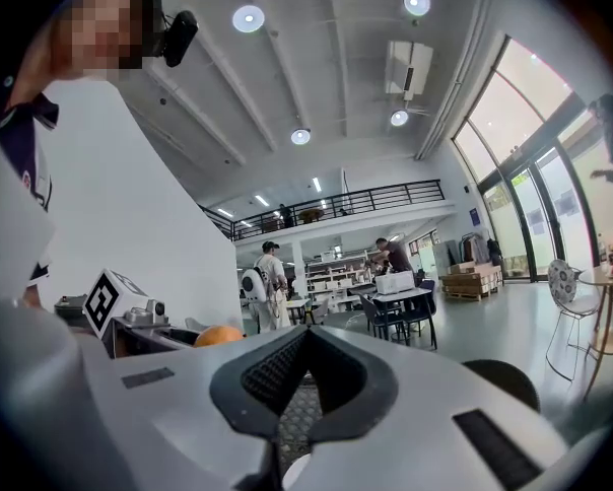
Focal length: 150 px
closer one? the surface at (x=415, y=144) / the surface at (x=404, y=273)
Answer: the surface at (x=404, y=273)
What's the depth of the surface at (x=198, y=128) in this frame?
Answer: 357 centimetres
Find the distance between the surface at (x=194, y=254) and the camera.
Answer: 196 centimetres
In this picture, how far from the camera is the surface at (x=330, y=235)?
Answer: 451 centimetres
